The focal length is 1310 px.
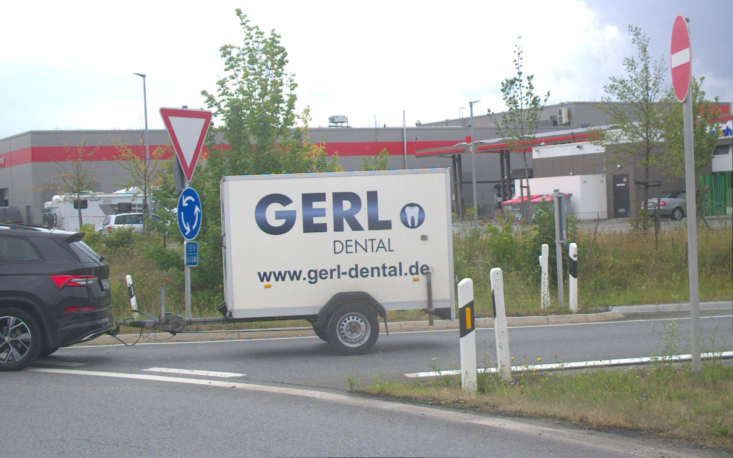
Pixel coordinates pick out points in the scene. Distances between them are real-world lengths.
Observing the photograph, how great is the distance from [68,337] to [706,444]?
8043mm

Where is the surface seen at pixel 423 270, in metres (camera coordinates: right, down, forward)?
(0.68, 0.52, 15.01)

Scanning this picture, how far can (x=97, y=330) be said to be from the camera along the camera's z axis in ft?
47.5

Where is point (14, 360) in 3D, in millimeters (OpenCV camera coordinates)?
(-3826, 1476, 14319)

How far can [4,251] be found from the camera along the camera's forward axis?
47.3 ft

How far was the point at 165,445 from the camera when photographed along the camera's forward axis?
29.3 feet

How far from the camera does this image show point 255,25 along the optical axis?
33422 millimetres

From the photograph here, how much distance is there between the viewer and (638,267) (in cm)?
3045

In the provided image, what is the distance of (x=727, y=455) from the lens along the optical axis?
8.12 m

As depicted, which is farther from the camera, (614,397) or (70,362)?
(70,362)

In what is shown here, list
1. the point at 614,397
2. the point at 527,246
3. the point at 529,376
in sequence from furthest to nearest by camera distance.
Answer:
the point at 527,246 > the point at 529,376 > the point at 614,397

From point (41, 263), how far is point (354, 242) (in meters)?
3.49

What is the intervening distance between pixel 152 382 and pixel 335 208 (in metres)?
3.23

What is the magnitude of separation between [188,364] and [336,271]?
6.42 feet

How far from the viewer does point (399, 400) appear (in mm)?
10997

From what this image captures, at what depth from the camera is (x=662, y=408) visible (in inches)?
378

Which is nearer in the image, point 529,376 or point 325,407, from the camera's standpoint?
point 325,407

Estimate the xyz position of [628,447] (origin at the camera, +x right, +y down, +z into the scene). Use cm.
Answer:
(172, 144, 853)

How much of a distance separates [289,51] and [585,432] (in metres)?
25.0

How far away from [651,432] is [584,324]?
29.0 feet

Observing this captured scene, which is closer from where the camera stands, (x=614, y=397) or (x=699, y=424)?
(x=699, y=424)

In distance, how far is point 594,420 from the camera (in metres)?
9.47

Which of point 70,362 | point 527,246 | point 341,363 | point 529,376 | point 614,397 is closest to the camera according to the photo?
point 614,397
